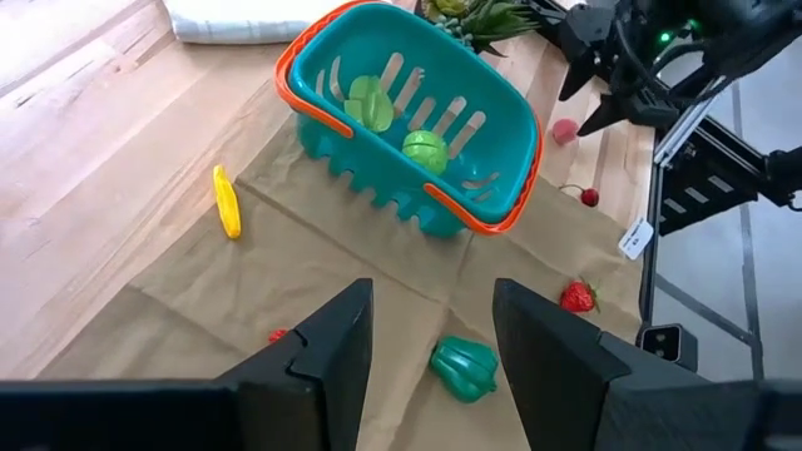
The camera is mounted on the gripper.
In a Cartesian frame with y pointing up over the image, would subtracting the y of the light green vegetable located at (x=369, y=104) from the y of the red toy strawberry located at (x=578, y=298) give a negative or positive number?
negative
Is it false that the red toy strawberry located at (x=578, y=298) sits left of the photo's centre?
yes
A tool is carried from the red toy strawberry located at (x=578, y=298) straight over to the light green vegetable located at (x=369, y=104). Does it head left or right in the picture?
left
